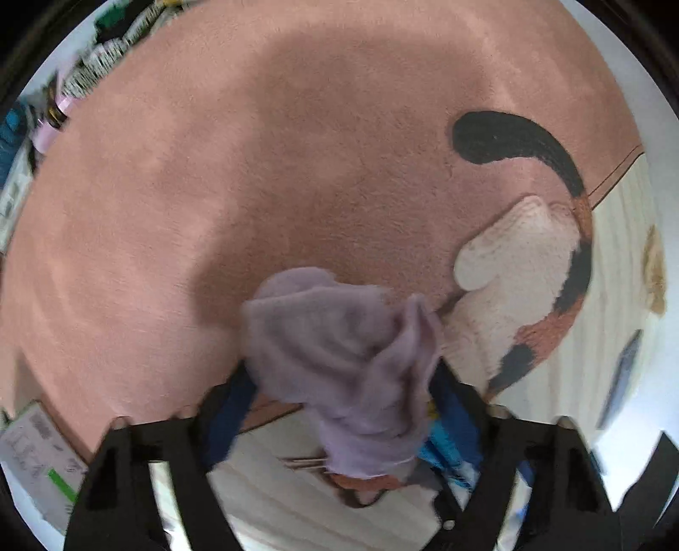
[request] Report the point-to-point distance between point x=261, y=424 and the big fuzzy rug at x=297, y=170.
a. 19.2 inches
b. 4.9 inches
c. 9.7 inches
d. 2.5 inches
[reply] b
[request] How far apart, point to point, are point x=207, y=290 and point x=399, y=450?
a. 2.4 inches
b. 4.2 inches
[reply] b
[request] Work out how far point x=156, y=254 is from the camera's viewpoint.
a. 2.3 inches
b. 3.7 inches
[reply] b
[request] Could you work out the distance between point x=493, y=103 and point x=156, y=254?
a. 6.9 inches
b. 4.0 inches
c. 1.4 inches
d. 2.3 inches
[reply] a
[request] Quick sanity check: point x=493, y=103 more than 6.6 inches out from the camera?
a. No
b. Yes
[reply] a
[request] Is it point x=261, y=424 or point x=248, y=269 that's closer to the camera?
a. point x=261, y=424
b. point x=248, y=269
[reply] b
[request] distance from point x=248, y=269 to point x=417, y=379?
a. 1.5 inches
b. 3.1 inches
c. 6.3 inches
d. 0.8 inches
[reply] b
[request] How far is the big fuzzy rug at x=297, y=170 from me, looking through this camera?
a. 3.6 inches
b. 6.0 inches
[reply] a
